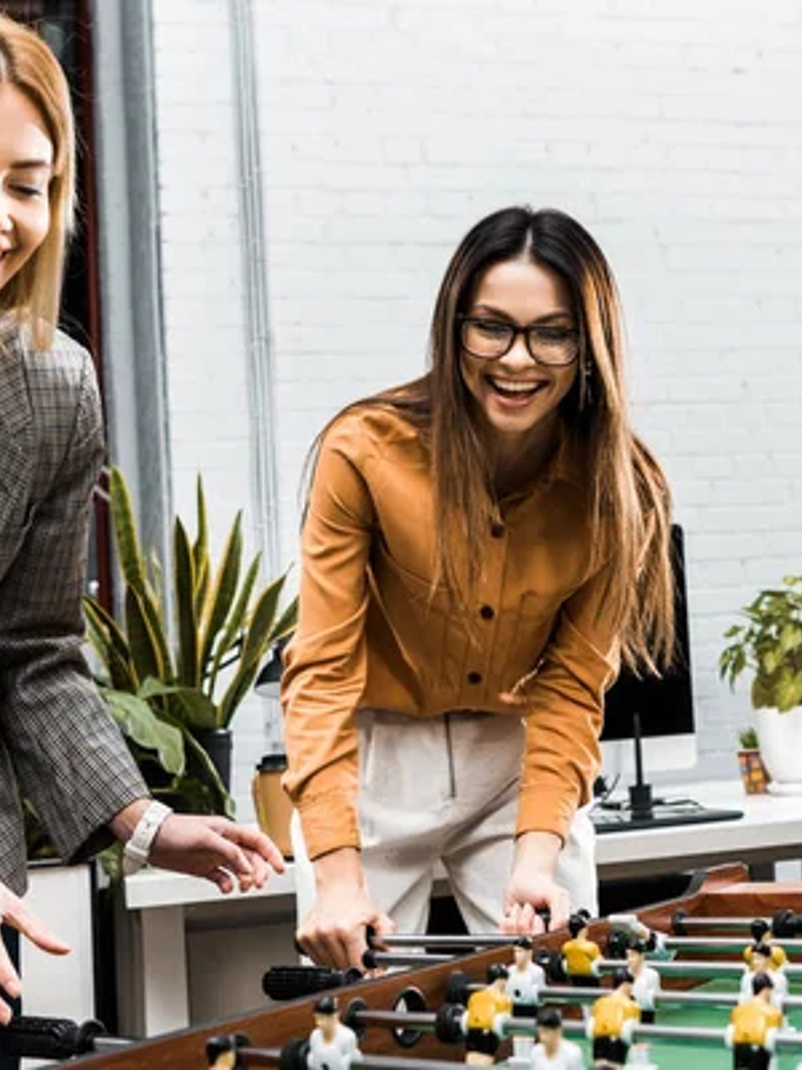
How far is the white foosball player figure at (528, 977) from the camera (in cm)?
127.2
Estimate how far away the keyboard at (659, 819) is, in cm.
288.5
